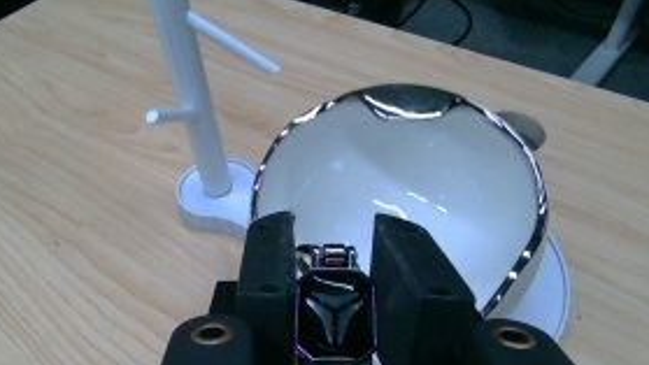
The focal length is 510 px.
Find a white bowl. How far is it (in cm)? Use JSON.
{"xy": [401, 152], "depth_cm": 27.9}
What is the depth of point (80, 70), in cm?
49.2
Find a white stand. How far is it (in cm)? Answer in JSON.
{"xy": [215, 182], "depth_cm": 34.0}
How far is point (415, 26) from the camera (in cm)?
170.0
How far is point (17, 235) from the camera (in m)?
0.363
